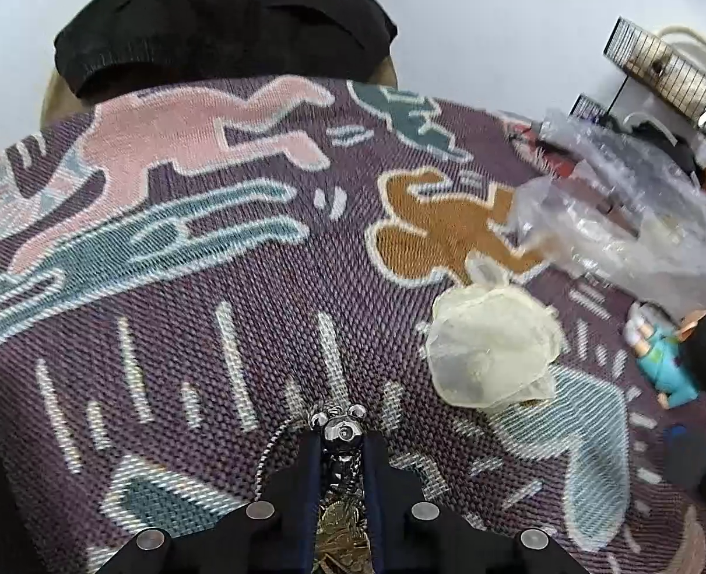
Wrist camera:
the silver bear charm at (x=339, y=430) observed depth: 5 inches.
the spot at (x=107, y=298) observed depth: 6 inches.
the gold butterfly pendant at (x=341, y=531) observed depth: 4 inches.
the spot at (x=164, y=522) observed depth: 4 inches.
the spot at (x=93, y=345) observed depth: 5 inches.
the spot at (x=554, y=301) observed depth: 8 inches.
